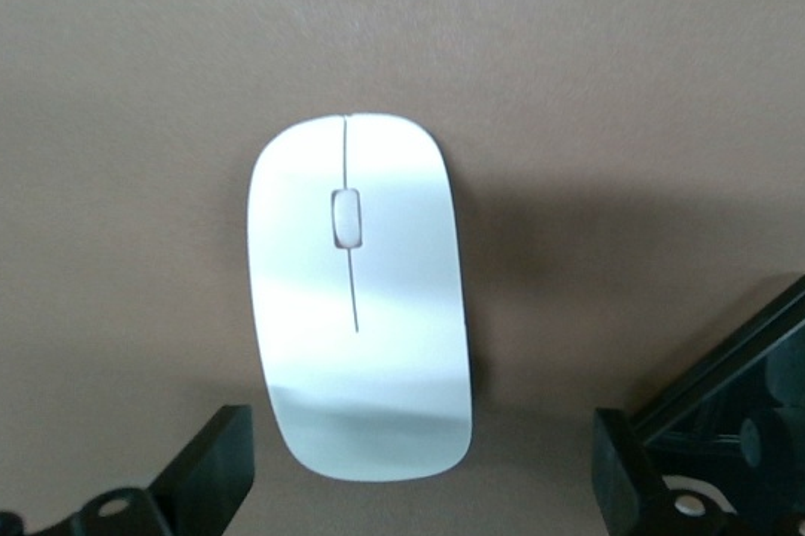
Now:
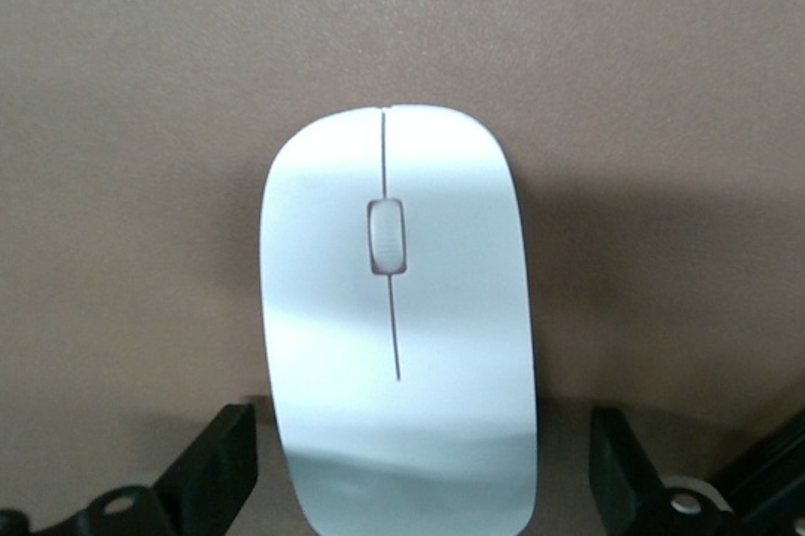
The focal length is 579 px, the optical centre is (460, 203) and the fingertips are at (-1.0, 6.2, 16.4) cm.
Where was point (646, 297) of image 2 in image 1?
[565, 270]
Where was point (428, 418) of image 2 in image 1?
[381, 364]
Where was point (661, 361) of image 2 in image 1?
[577, 323]
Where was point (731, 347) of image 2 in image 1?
[636, 311]
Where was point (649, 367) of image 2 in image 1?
[568, 328]
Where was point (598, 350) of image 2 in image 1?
[524, 314]
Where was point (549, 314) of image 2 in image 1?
[482, 286]
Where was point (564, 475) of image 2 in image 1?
[496, 419]
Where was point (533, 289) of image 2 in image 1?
[470, 264]
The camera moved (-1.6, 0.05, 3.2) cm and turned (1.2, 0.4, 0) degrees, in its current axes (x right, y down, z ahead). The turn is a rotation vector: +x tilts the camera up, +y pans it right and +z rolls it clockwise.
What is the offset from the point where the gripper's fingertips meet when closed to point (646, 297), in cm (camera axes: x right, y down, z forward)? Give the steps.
In image 1: (565, 270)
Lens distortion: small
With the camera's turn undone = (565, 270) rotated by (-1.2, -0.4, 0) degrees = (561, 282)
Parallax in x = 561 - 646 = -85 px
Pixels from centre = 561 - 460 = 101 px
Depth = (focal length * move right - pixels from centre * move ahead) / parallax = (579 * (-1.6) - 101 * 3.2) / (-85) = (-926.4 - 323.2) / (-85) = -1249.6 / (-85) = 14.7 cm
Right of the camera = (x - centre x) * depth / focal length = (646 - 460) * 14.7 / 579 = 4.7 cm
Down from the camera = (y - centre y) * depth / focal length = (297 - 203) * 14.7 / 579 = 2.4 cm
From the fingertips = (right, down, depth) - fingertips = (4.7, 2.4, 14.7) - (-1.0, 6.2, 16.4) = (5.7, -3.8, -1.7) cm
Between the fingers? no
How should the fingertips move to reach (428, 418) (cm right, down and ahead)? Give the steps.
In image 1: (381, 364)
Lens distortion: small
With the camera's turn undone = (381, 364) rotated by (-1.2, -0.4, 0) degrees = (376, 377)
Parallax in x = 376 - 428 = -52 px
Pixels from centre = 376 - 460 = -84 px
Depth = (focal length * move right - pixels from centre * move ahead) / parallax = (579 * (-1.6) - (-84) * 3.2) / (-52) = (-926.4 - (-268.8)) / (-52) = -657.6 / (-52) = 12.6 cm
Right of the camera = (x - centre x) * depth / focal length = (428 - 460) * 12.6 / 579 = -0.7 cm
Down from the camera = (y - centre y) * depth / focal length = (418 - 203) * 12.6 / 579 = 4.7 cm
From the fingertips = (right, down, depth) - fingertips = (-0.7, 4.7, 12.6) - (-1.0, 6.2, 16.4) = (0.3, -1.5, -3.8) cm
Between the fingers? no
